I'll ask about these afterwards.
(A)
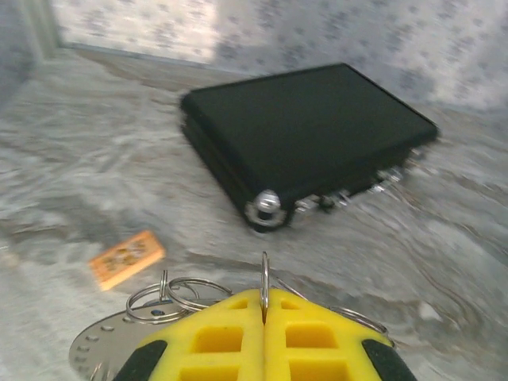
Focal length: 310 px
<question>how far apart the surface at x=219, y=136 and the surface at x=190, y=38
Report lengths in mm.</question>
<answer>roughly 305mm</answer>
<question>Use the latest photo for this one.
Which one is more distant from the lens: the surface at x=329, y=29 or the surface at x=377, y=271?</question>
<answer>the surface at x=329, y=29</answer>
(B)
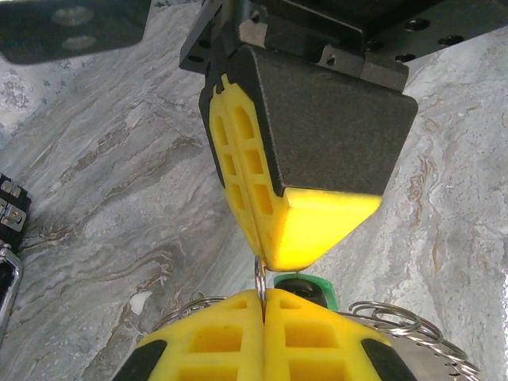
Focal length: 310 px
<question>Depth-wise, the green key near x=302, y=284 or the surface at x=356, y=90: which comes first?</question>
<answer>the surface at x=356, y=90</answer>
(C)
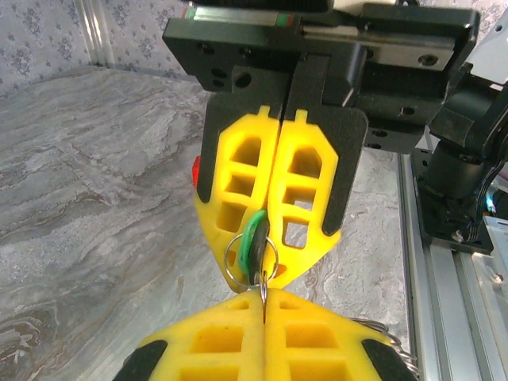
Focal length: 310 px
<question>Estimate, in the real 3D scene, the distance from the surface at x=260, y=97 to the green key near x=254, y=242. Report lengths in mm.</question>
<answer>roughly 47mm</answer>
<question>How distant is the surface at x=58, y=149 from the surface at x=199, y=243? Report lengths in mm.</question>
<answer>roughly 278mm</answer>
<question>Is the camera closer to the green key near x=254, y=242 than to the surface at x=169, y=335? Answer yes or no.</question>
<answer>no</answer>
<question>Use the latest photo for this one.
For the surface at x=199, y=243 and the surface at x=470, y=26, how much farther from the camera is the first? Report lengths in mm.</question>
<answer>roughly 229mm</answer>
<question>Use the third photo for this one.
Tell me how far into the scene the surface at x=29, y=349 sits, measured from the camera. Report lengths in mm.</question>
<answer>roughly 228mm</answer>
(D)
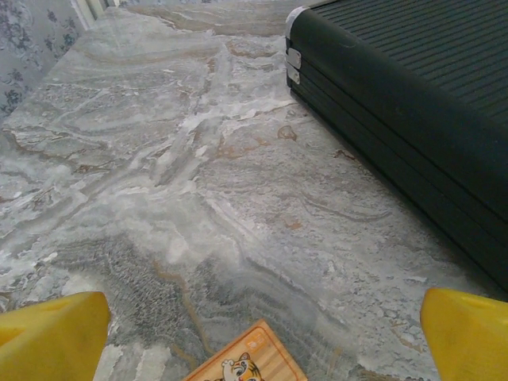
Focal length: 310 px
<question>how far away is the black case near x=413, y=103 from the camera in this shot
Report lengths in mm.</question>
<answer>roughly 135mm</answer>
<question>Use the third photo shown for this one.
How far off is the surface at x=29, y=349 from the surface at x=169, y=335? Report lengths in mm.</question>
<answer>roughly 238mm</answer>
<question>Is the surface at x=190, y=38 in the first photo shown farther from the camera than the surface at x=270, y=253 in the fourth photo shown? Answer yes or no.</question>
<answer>yes</answer>
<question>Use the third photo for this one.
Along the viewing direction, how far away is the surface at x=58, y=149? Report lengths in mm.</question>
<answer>roughly 438mm</answer>
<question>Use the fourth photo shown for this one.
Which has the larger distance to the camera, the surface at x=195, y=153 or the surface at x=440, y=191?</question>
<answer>the surface at x=195, y=153</answer>
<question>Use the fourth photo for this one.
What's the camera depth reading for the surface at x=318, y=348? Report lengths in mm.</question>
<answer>roughly 136mm</answer>
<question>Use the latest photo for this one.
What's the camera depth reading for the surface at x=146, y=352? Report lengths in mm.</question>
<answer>roughly 140mm</answer>
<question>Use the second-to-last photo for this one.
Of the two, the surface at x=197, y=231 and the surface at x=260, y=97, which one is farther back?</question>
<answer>the surface at x=197, y=231</answer>
